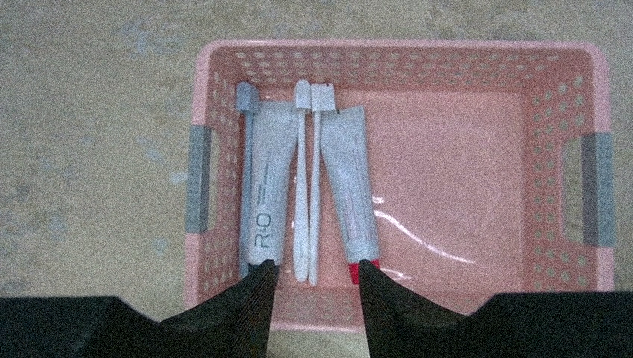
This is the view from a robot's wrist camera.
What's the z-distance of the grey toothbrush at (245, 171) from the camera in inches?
11.9
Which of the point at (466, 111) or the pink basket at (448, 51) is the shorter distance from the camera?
pink basket at (448, 51)
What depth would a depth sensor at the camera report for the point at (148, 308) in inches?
12.4
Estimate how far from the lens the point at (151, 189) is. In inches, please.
12.7
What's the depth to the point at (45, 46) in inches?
13.2
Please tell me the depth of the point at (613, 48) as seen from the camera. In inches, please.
12.2
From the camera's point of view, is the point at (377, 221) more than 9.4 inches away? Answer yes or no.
Yes
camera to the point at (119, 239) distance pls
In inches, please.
12.6
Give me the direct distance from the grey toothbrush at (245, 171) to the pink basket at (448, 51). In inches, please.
7.7
